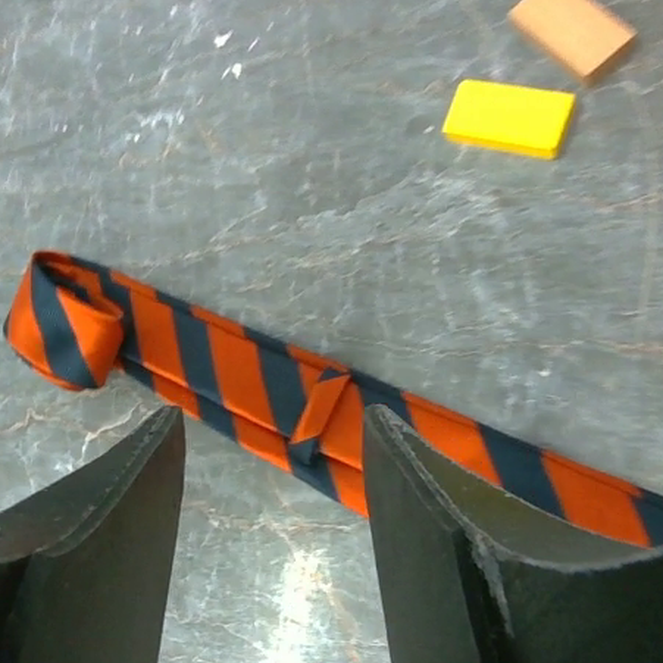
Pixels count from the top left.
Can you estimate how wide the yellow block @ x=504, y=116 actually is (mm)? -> 29 mm
